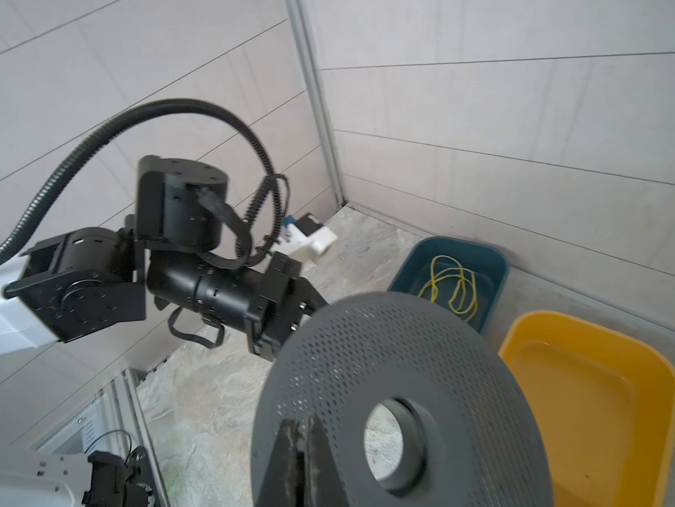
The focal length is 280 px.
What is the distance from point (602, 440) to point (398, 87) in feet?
1.945

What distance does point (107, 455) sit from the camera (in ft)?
1.253

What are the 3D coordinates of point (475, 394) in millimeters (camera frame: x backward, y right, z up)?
(-201, 91, -90)

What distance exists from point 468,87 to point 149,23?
1.787 feet

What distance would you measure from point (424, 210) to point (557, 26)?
0.365 m

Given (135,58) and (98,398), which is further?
(98,398)

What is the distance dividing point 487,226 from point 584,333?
241 mm

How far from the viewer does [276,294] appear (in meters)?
0.228

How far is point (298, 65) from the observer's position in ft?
2.243

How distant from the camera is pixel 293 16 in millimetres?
624

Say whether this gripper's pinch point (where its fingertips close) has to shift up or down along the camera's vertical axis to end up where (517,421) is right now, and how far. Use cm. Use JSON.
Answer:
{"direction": "down", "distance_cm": 4.7}

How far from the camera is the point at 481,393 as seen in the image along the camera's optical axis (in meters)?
0.202

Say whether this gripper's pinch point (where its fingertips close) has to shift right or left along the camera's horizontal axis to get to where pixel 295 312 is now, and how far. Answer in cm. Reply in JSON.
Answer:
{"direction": "left", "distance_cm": 2.6}

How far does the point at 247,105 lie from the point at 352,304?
0.584 m

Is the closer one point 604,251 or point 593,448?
point 593,448

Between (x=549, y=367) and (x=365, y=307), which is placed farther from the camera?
(x=549, y=367)

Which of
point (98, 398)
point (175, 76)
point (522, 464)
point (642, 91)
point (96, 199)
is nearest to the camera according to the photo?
point (522, 464)

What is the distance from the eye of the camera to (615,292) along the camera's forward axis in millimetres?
523

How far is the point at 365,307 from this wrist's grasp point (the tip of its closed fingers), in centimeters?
13.3

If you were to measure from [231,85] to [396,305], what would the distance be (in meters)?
0.594

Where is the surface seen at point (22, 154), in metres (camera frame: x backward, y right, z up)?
(-0.412, -0.515, 0.153)

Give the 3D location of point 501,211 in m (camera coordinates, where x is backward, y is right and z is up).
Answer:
(-0.583, 0.300, 0.069)

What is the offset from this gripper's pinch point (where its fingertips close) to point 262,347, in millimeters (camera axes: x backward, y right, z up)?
(-162, -58, -26)

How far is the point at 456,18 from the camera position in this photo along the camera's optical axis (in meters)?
0.457

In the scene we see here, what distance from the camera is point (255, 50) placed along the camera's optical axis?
2.002ft

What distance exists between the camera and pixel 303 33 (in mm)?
645

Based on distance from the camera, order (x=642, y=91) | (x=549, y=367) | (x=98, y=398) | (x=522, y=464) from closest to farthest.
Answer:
(x=522, y=464) < (x=642, y=91) < (x=549, y=367) < (x=98, y=398)
